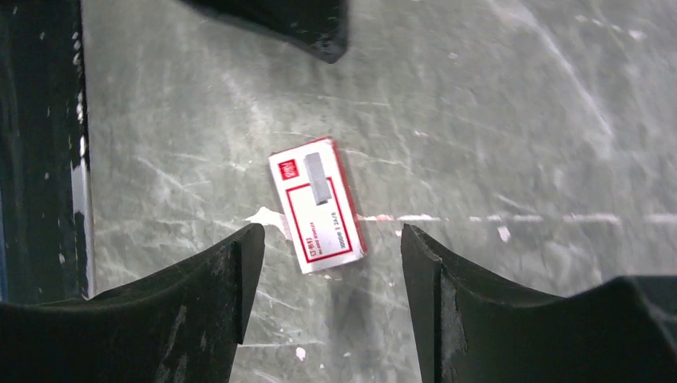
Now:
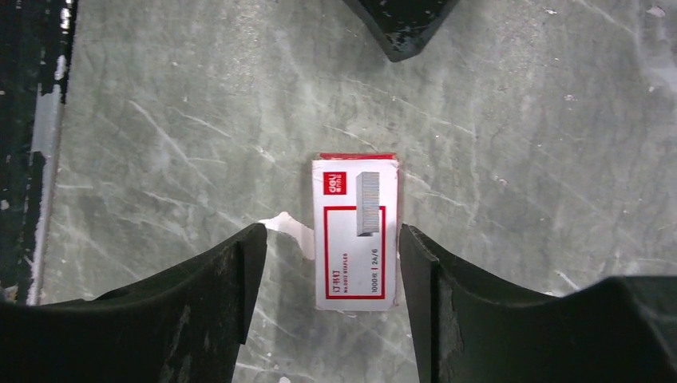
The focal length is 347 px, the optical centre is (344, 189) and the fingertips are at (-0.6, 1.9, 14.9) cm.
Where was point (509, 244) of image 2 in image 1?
[447, 183]
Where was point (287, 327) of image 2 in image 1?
[290, 302]
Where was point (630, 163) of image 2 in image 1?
[521, 90]
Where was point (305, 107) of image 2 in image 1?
[257, 123]
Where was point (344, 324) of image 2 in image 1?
[334, 287]
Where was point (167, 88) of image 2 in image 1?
[157, 139]
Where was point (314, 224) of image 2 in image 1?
[282, 206]
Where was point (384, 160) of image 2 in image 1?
[320, 142]
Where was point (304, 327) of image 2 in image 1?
[303, 299]
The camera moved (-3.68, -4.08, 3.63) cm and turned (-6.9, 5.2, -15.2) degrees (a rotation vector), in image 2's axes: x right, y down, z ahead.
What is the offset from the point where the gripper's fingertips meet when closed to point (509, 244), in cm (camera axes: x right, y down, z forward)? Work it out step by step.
Match in image 1: (447, 183)
Lens distortion: small
Without the rotation = (447, 183) rotated by (6.9, -5.2, 15.2) degrees = (418, 165)
Shift in x = 418 - 509 = -91 px
Pixels from centre = 418 - 344 = 74 px
Depth = (focal length · move right - pixels from centre · move ahead) / shift = (347 · (-3.68) - 74 · 3.63) / (-91) = (-1276.96 - 268.62) / (-91) = -1545.58 / (-91) = 17.0 cm
Right of the camera = (x - centre x) · depth / focal length = (509 - 344) · 17.0 / 347 = 8.1 cm
Down from the camera = (y - centre y) · depth / focal length = (244 - 189) · 17.0 / 347 = 2.7 cm
From the fingertips = (right, down, depth) - fingertips = (8.1, 2.7, 17.0) - (-0.6, 1.9, 14.9) = (8.7, 0.8, 2.1) cm
Would closing now pinch that exact spot? no
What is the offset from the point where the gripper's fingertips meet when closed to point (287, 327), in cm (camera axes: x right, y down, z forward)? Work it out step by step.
Match in image 1: (290, 302)
Lens distortion: small
Without the rotation = (290, 302) rotated by (6.9, -5.2, 15.2) degrees = (237, 238)
Shift in y = 238 - 327 = -89 px
Pixels from centre = 238 - 189 = 49 px
Depth = (focal length · move down - pixels from centre · move ahead) / shift = (347 · (-4.08) - 49 · 3.63) / (-89) = (-1415.76 - 177.87) / (-89) = -1593.63 / (-89) = 17.9 cm
Right of the camera = (x - centre x) · depth / focal length = (287 - 344) · 17.9 / 347 = -2.9 cm
Down from the camera = (y - centre y) · depth / focal length = (327 - 189) · 17.9 / 347 = 7.1 cm
From the fingertips = (right, down, depth) - fingertips = (-2.9, 7.1, 17.9) - (-0.6, 1.9, 14.9) = (-2.3, 5.2, 3.0) cm
Would closing now pinch that exact spot? no
